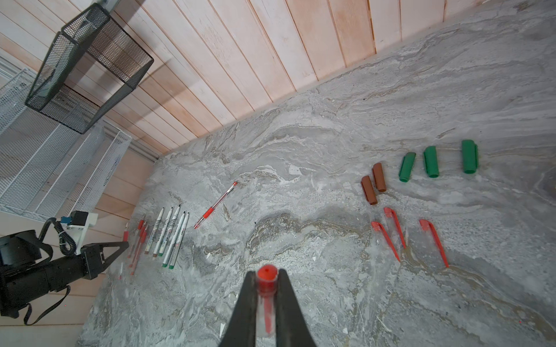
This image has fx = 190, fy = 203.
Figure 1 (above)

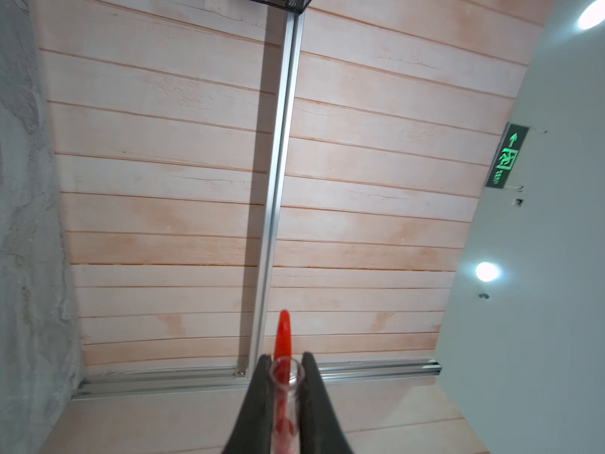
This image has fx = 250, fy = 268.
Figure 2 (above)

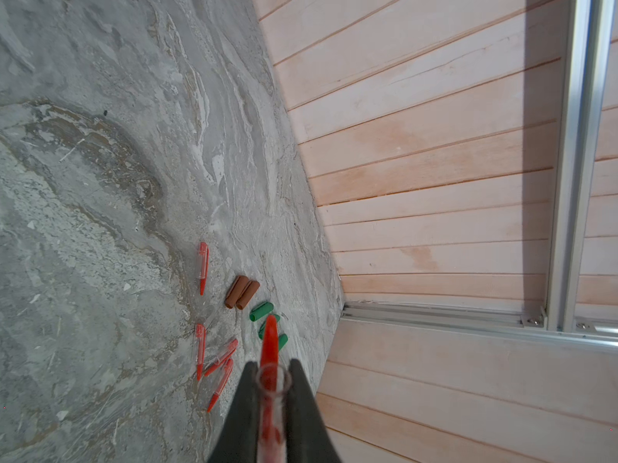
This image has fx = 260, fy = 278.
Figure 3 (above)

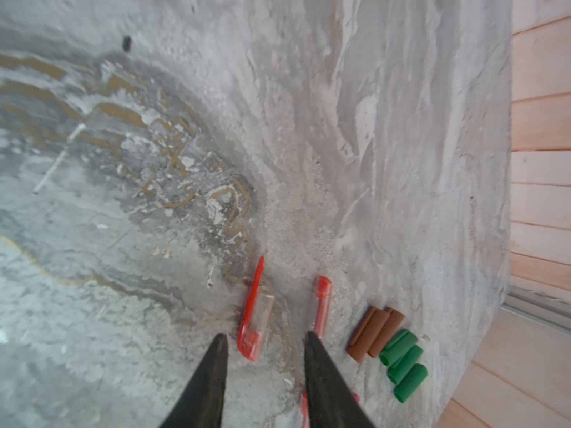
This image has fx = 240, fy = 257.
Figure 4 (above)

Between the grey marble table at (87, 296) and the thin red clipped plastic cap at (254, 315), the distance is 0.08 meters.
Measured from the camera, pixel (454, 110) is 0.21 meters away.
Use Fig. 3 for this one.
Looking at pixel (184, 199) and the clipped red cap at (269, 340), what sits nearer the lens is the clipped red cap at (269, 340).
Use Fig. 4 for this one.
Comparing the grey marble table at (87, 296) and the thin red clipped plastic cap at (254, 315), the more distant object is the thin red clipped plastic cap.
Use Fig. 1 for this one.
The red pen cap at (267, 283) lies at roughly 0.08 meters from the camera.
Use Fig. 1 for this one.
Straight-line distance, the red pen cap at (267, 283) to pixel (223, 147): 0.54 meters.
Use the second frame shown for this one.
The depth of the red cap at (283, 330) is 0.09 meters.
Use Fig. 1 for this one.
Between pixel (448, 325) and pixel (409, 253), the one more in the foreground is pixel (448, 325).
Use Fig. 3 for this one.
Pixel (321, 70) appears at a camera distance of 0.46 meters.
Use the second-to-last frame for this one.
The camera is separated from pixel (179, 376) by 0.23 meters.
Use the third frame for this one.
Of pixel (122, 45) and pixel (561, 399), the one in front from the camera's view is pixel (122, 45).
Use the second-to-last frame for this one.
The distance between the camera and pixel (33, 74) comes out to 0.15 meters.
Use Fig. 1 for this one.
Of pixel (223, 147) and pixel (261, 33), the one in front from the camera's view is pixel (261, 33).
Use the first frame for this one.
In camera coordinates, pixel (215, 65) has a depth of 0.53 meters.
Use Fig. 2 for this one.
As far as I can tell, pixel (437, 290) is 0.78 meters from the camera.
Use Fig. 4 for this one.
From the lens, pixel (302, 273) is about 0.14 meters away.
